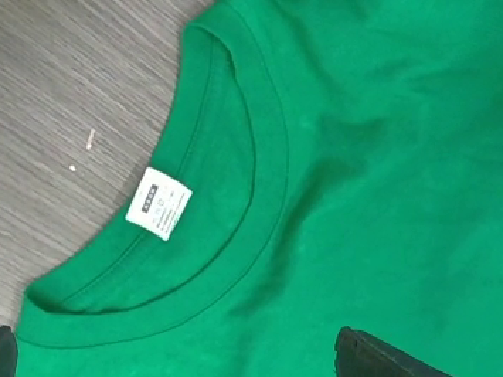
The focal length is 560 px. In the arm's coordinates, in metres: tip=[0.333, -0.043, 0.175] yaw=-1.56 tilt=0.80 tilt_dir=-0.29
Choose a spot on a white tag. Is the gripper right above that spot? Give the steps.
White tag: pixel (159, 201)
Going straight down, the gripper lands at: (92, 271)
Offset right in the image ≈ 0.033 m
Offset up in the image ≈ 0.038 m
Image right, in the arm's axes = (cos(yaw), sin(yaw)) = (cos(-1.56), sin(-1.56)) = (0.011, -1.000)
Image up, in the arm's axes = (-sin(yaw), cos(yaw)) = (1.000, 0.011)
Move = offset right × image right + offset up × image up = 0.033 × (0.011, -1.000) + 0.038 × (1.000, 0.011) = (0.038, -0.033) m
Goal = tip + move = (0.333, -0.043) + (0.038, -0.033) = (0.371, -0.076) m
Distance to move = √(0.038² + (-0.033)²) = 0.050 m
Lined up (within 0.02 m)? 0.050 ≥ 0.02, so no
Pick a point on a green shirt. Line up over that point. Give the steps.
Green shirt: pixel (379, 138)
Going straight down, the gripper lands at: (92, 271)
Offset right in the image ≈ 0.158 m
Offset up in the image ≈ 0.073 m
Image right, in the arm's axes = (cos(yaw), sin(yaw)) = (cos(-1.56), sin(-1.56)) = (0.011, -1.000)
Image up, in the arm's axes = (-sin(yaw), cos(yaw)) = (1.000, 0.011)
Move = offset right × image right + offset up × image up = 0.158 × (0.011, -1.000) + 0.073 × (1.000, 0.011) = (0.075, -0.157) m
Goal = tip + move = (0.333, -0.043) + (0.075, -0.157) = (0.408, -0.200) m
Distance to move = √(0.075² + (-0.157)²) = 0.174 m
Lined up before the move (within 0.02 m)? 0.174 ≥ 0.02, so no
